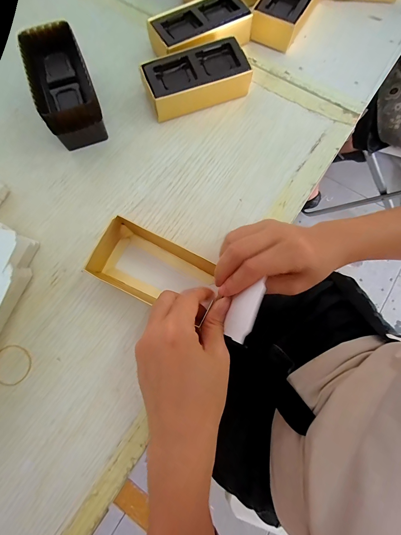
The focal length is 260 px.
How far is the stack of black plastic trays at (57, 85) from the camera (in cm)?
28.3
